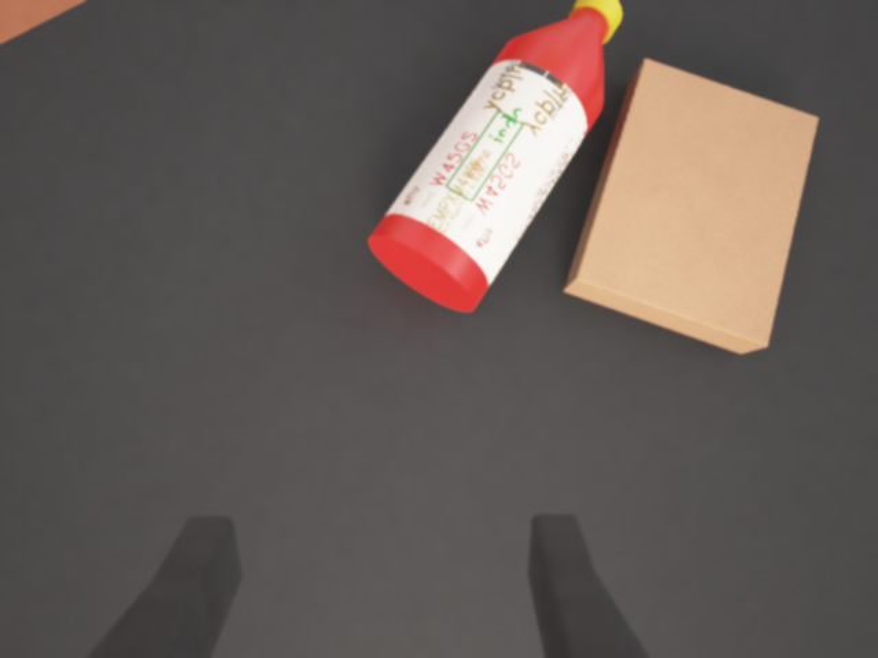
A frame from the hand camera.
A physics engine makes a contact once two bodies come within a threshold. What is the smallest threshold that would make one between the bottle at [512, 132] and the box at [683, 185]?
1.9 centimetres

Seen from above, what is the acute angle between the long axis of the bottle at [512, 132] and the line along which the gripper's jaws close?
57 degrees

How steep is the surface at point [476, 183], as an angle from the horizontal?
4 degrees

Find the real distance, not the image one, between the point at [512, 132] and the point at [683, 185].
12.1 centimetres

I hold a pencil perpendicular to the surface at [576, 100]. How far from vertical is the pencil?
39 degrees

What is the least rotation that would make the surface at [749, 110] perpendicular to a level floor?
90 degrees

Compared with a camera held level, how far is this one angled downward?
78 degrees

